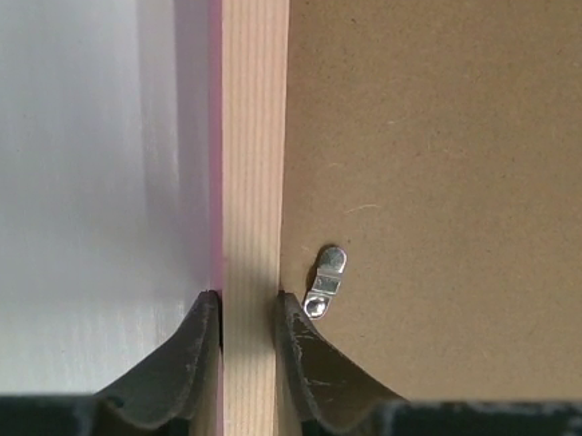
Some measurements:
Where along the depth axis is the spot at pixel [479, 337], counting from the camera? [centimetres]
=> 16.7 cm.
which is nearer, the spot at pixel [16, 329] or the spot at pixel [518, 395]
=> The spot at pixel [16, 329].
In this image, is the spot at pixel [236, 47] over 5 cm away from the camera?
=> Yes.
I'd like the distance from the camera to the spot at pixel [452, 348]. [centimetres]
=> 16.7 cm.
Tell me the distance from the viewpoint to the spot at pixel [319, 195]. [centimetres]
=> 13.9 cm.
